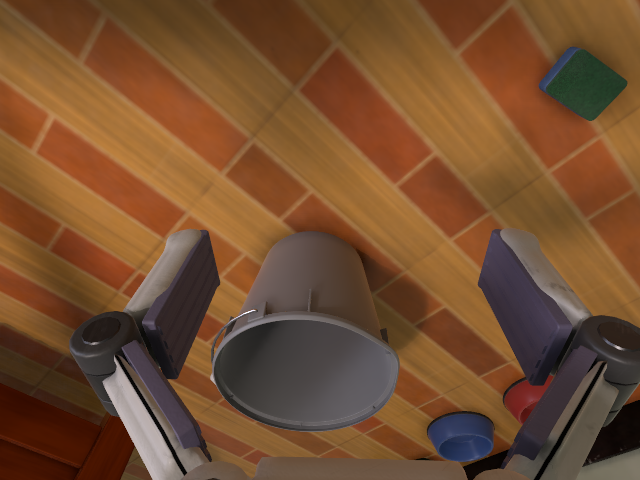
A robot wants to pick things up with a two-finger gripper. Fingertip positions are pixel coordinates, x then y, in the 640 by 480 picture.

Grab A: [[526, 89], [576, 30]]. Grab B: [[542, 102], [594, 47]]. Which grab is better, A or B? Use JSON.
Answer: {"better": "B", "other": "slips"}

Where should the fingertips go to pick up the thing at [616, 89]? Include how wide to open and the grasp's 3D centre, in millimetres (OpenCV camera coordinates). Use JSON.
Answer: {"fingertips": [[554, 110], [604, 54]], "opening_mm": 88, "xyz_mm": [381, -231, 554]}

